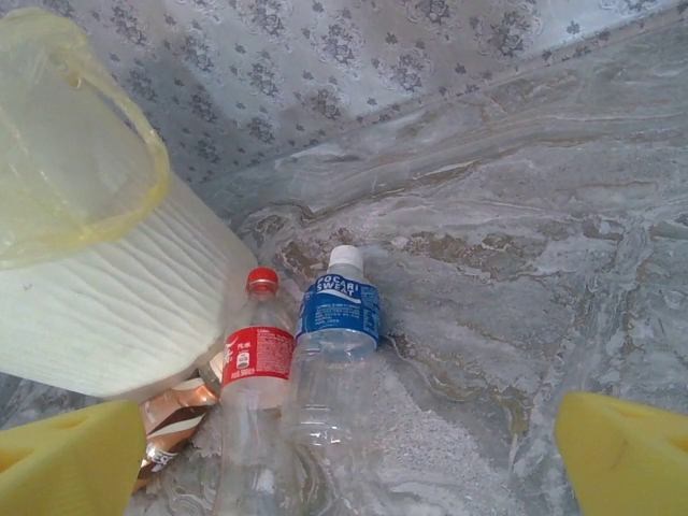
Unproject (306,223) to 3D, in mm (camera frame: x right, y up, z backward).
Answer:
(-45, 41, -490)

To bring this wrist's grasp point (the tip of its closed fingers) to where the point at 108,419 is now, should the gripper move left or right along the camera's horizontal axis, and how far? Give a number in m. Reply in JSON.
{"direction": "left", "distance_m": 0.047}

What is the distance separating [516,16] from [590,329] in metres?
0.33

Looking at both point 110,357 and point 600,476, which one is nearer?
point 600,476

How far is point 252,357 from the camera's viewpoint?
33.0cm

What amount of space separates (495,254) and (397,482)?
0.19m

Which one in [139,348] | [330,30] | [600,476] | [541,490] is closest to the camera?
[600,476]

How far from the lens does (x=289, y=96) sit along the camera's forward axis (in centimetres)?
55.5

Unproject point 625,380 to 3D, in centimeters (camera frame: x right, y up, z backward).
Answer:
(16.6, -7.2, -24.6)

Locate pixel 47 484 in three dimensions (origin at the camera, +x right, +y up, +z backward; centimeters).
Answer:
(-4.7, -3.5, -6.5)

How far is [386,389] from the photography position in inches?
12.65

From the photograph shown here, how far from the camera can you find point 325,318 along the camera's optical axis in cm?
31.2

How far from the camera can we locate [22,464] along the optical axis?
0.211ft

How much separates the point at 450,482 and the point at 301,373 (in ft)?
0.40

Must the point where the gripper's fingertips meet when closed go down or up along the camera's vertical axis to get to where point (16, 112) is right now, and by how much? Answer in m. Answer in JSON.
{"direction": "up", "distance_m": 0.119}

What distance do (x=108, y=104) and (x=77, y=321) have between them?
0.589 feet

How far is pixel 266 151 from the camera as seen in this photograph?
0.65m

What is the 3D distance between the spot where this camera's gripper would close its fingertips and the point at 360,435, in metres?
0.24

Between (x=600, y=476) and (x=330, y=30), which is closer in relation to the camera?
(x=600, y=476)

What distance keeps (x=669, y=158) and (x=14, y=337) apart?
0.50m

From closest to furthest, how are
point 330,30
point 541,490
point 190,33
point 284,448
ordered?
point 541,490, point 284,448, point 330,30, point 190,33

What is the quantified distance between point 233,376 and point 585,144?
0.35 m

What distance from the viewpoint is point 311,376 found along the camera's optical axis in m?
0.30

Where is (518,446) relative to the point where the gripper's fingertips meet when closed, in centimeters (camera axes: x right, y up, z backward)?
(10.5, -8.0, -16.2)

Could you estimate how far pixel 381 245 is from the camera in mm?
410

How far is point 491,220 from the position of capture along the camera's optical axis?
1.180 feet
